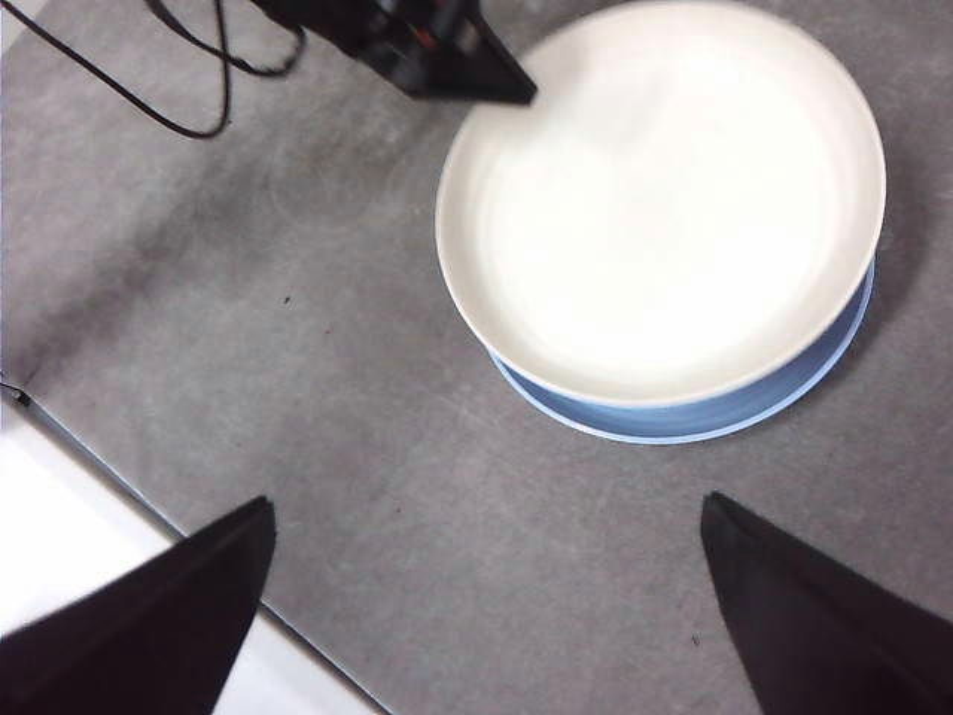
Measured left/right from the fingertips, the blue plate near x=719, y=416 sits 10.8 cm to the right.
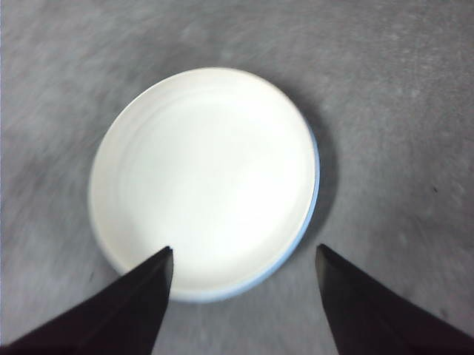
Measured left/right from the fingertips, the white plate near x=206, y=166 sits 3.4 cm to the left.
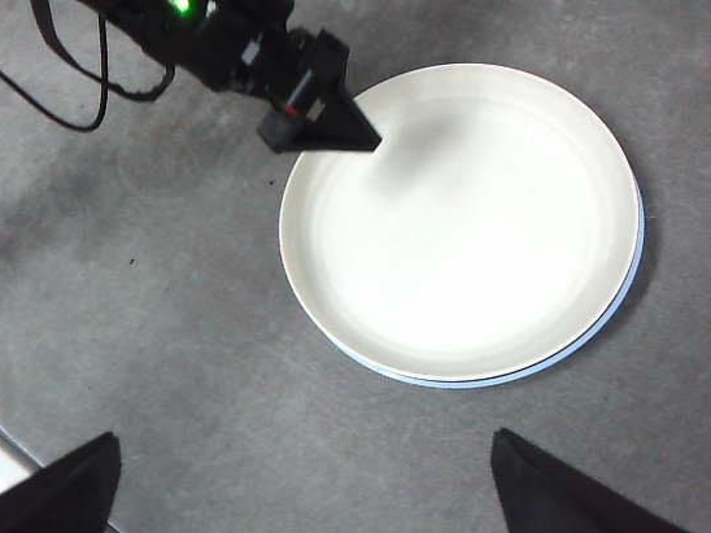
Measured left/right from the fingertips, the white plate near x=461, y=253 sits 9.6 cm to the right.
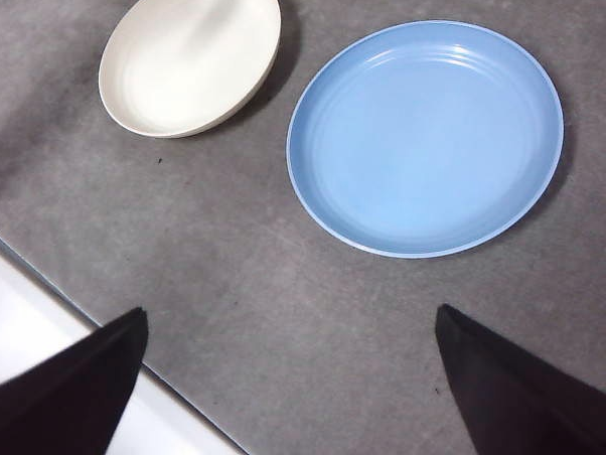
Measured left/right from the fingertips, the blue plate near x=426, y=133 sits 10.7 cm to the right.
